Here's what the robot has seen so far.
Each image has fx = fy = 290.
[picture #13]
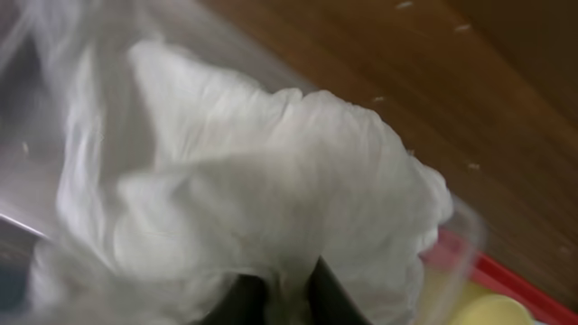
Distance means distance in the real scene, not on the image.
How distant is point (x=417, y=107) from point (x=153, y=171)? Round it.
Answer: around 23 cm
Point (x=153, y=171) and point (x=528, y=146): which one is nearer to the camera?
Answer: point (x=153, y=171)
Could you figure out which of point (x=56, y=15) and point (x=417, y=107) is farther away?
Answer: point (x=417, y=107)
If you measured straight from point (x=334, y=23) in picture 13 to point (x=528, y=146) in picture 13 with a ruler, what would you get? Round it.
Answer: around 24 cm
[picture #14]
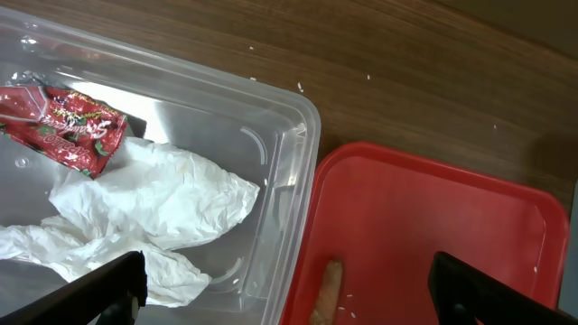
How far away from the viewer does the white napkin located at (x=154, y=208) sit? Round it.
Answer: around 23 cm
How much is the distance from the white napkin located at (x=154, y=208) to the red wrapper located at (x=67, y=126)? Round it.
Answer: around 10 cm
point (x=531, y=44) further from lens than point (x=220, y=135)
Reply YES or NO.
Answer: YES
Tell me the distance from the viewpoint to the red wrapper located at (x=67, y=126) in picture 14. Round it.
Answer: around 23 cm
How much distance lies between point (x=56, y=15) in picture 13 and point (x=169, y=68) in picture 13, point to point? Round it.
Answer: around 8 cm
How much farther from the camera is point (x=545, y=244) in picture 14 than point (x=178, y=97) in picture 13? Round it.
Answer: 12 cm
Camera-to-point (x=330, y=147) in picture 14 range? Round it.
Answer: around 29 cm
